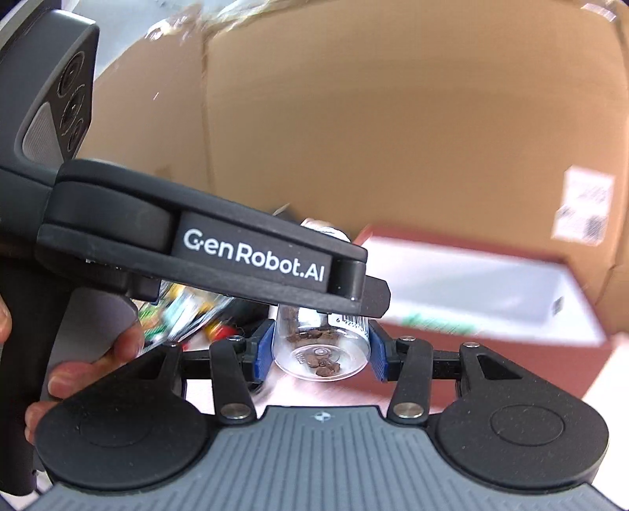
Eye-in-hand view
distance between the spot at pixel [511, 54] and the spot at pixel [533, 247] (inches)	10.0
the spot at pixel [533, 247] depth from viewpoint (inches)	12.6
depth at the spot at pixel [193, 152] (inches)	20.9
closer to camera (the spot at pixel [394, 265] vs the spot at pixel [511, 54])	spot at pixel [511, 54]
the spot at pixel [462, 366] depth from viewpoint (inches)	3.1
the spot at pixel [336, 345] distance from viewpoint (inches)	4.5
